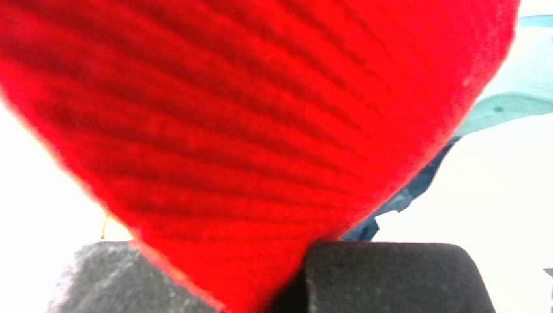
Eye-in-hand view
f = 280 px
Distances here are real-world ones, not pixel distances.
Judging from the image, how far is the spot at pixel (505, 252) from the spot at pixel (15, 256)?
It's about 93.4 cm.
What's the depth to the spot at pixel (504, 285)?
Looks like 25.4 cm.
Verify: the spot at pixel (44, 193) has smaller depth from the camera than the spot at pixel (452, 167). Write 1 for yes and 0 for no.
0
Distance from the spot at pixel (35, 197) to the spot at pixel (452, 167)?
Estimated: 91.8 cm.
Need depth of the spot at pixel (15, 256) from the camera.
65.9 cm, roughly.
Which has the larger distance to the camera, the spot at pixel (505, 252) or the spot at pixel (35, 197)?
That's the spot at pixel (35, 197).
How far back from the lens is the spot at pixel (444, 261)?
Somewhere near 3.3 cm.
